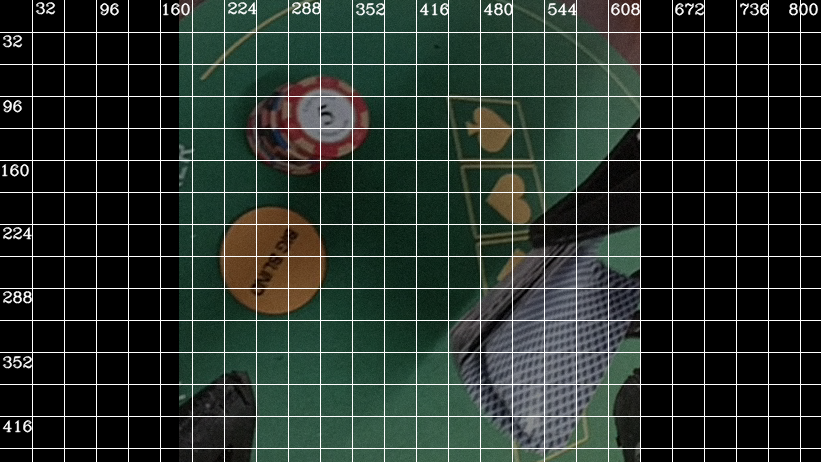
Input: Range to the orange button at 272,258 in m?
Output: 0.190
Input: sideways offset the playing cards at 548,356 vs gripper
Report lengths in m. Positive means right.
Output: 0.041
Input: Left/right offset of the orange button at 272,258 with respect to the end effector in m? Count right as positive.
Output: -0.074
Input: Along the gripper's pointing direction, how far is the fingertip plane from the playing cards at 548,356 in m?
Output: 0.046
